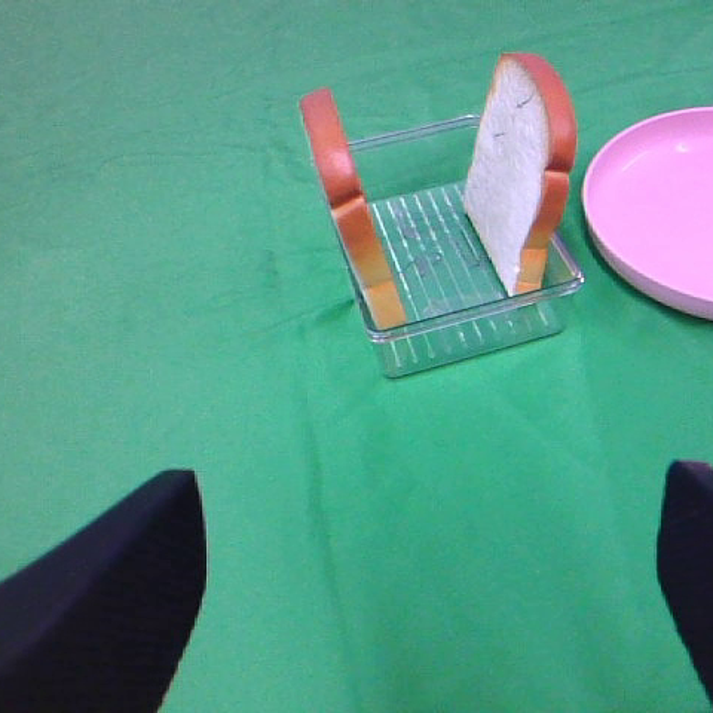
Prompt: am I lined up on the bread at pixel (526, 141) to within 2.9 cm
Response: No

Prompt: How far must the jaws travel forward to reach the level of the bread at pixel (526, 141)? Report lengths in centimeters.
Response: About 34.0 cm

